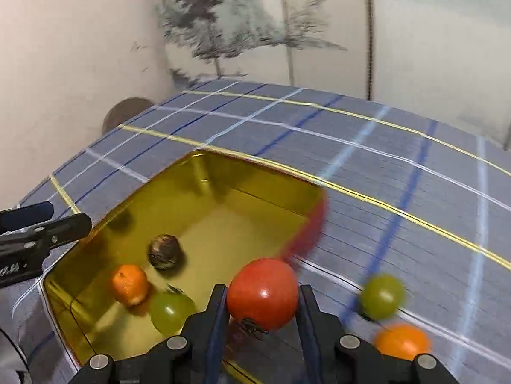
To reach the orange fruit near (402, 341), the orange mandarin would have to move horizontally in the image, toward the right.
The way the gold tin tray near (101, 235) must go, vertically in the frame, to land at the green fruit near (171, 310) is down.
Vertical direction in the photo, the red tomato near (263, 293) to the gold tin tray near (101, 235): up.
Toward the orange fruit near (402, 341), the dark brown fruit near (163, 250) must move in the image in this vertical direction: down.
